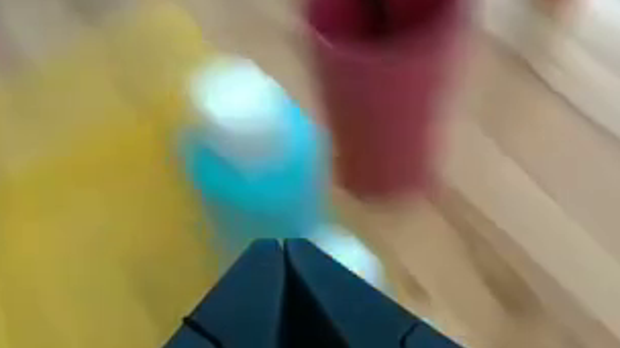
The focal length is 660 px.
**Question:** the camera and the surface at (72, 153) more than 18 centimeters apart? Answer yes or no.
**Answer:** Yes

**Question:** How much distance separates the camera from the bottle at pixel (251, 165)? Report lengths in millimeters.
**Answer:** 224 millimeters

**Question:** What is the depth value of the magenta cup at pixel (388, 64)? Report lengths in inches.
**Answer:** 10.8 inches

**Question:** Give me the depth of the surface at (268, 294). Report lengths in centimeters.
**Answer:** 8.4 centimeters

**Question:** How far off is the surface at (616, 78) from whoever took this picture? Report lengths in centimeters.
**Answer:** 41.6 centimeters

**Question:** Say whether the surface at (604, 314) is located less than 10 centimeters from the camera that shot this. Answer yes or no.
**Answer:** No

